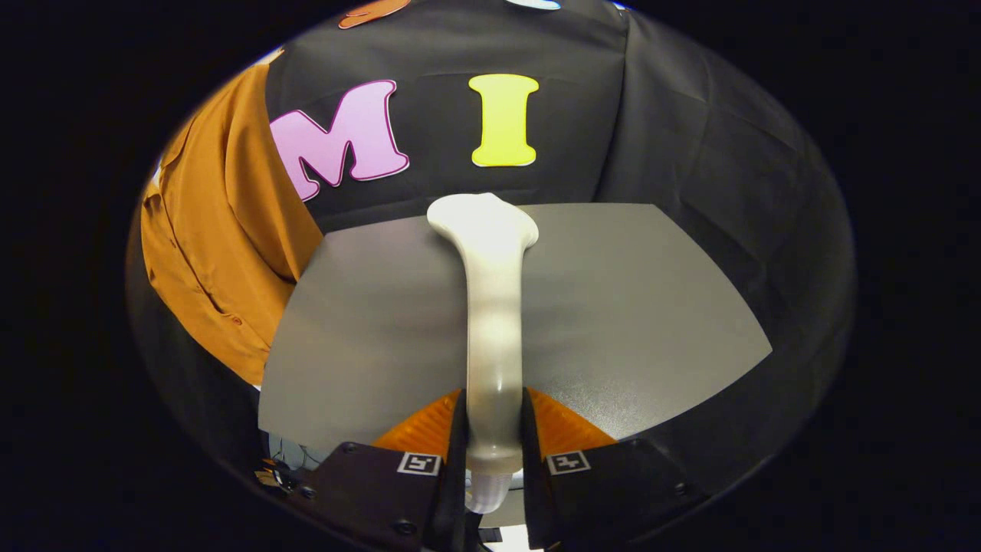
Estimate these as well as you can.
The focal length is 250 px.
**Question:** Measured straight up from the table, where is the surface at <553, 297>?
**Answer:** Its height is 0.0 centimeters.

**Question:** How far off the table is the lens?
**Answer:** It's 17.7 centimeters up.

